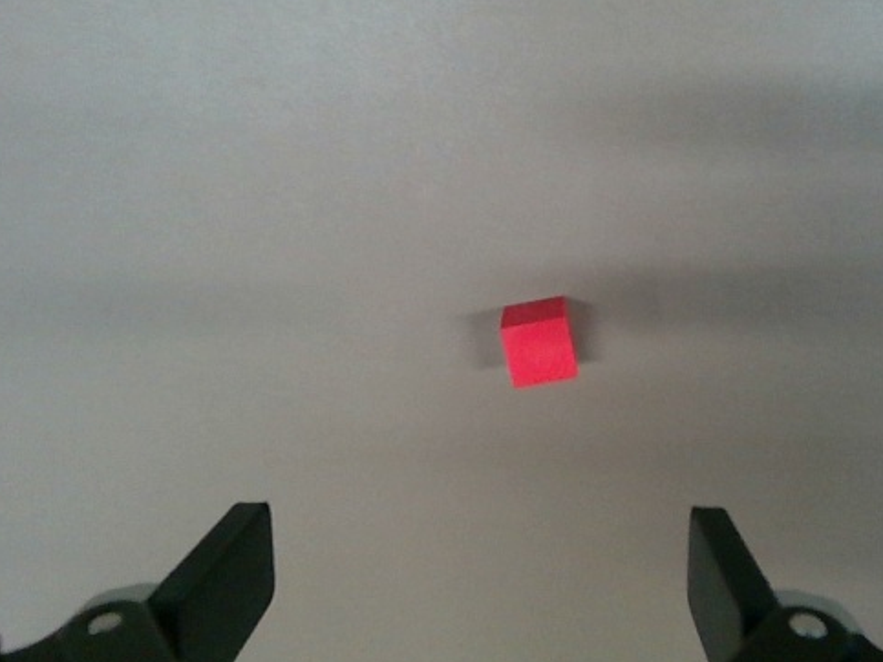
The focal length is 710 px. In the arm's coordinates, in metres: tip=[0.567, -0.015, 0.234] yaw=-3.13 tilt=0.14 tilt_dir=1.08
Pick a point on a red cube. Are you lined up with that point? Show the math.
Red cube: pixel (536, 342)
Going straight down, the gripper lands at: (532, 325)
Offset right in the picture ~ 0.002 m
Offset up in the picture ~ -0.008 m
Picture right, in the arm's axes = (cos(yaw), sin(yaw)) = (cos(-3.13), sin(-3.13)) = (-1.000, -0.012)
Picture up, in the arm's axes = (-sin(yaw), cos(yaw)) = (0.012, -1.000)
Move = offset right * picture right + offset up * picture up = 0.002 * (-1.000, -0.012) + (-0.008) * (0.012, -1.000) = (-0.002, 0.008) m
Goal = tip + move = (0.567, -0.015) + (-0.002, 0.008) = (0.565, -0.007) m
Length of the move = sqrt((-0.002)**2 + 0.008**2) = 0.008 m
Lined up (within 0.02 m)? 0.008 < 0.02, so yes
